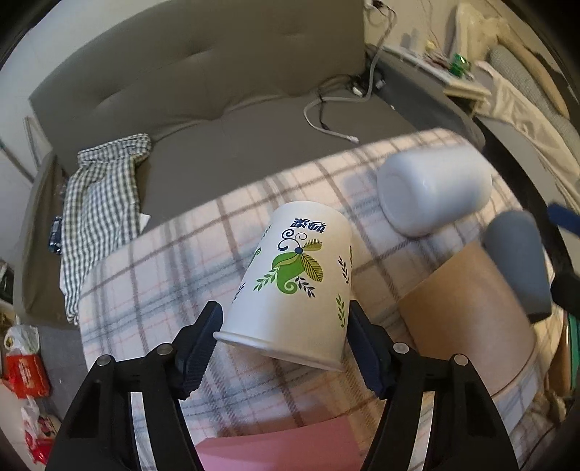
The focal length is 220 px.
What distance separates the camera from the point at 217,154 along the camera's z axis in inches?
19.88

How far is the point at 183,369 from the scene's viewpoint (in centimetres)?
6.7

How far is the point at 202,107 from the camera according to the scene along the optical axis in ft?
1.805

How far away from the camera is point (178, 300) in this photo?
160 mm

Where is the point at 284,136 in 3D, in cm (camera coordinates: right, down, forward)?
(0.6, -28.3, 52.0)

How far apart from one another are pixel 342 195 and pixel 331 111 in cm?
52.6

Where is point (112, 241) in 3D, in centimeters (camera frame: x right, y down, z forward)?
(-38.5, -1.5, 40.3)

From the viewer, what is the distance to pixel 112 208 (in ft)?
1.341

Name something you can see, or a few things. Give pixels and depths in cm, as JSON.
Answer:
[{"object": "plaid tablecloth", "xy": [162, 261], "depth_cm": 17.5}]

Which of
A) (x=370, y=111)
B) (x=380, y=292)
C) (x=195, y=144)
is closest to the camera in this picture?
(x=380, y=292)

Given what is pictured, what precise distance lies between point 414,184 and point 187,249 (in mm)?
182

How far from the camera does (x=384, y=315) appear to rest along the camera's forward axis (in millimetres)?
148

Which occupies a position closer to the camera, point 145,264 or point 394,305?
point 394,305

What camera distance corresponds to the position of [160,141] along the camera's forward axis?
0.556 m

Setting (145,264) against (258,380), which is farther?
(145,264)

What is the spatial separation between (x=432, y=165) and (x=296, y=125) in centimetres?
50.0

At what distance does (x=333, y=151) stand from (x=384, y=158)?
1.019 ft

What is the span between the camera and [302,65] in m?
0.536
